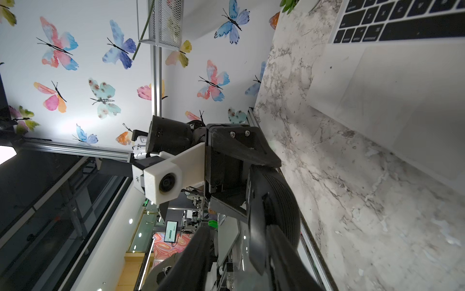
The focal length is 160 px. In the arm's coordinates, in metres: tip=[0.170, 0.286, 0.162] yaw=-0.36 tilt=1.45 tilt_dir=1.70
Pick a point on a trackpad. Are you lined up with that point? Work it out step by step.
Trackpad: at (402, 102)
Spot straight below the gripper: (296, 241)
Gap right in the picture: about 0.040 m
Gap up in the picture: about 0.109 m
Picture right, in the arm's axes = (cos(yaw), sin(yaw)) = (cos(-0.36), sin(-0.36)) = (0.936, -0.352)
Picture up, in the arm's axes = (-sin(yaw), cos(yaw)) = (0.352, 0.936)
Move = gap right * picture right + gap up * picture up = 0.040 * (0.936, -0.352) + 0.109 * (0.352, 0.936) = (0.076, 0.088) m
New position = tip + move = (0.170, 0.286) + (0.076, 0.088) = (0.246, 0.374) m
Distance to move = sqrt(0.076^2 + 0.088^2) = 0.116 m
Lined up (within 0.02 m)? 0.116 >= 0.02, so no
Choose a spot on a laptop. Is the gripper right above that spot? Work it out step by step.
Laptop: at (388, 82)
Spot straight below the gripper: (296, 241)
Gap right in the picture: about 0.040 m
Gap up in the picture: about 0.137 m
Picture right, in the arm's axes = (cos(yaw), sin(yaw)) = (cos(-0.36), sin(-0.36)) = (0.936, -0.352)
Picture up, in the arm's axes = (-sin(yaw), cos(yaw)) = (0.352, 0.936)
Move = gap right * picture right + gap up * picture up = 0.040 * (0.936, -0.352) + 0.137 * (0.352, 0.936) = (0.086, 0.114) m
New position = tip + move = (0.170, 0.286) + (0.086, 0.114) = (0.256, 0.400) m
Distance to move = sqrt(0.086^2 + 0.114^2) = 0.143 m
Lined up (within 0.02 m)? 0.143 >= 0.02, so no
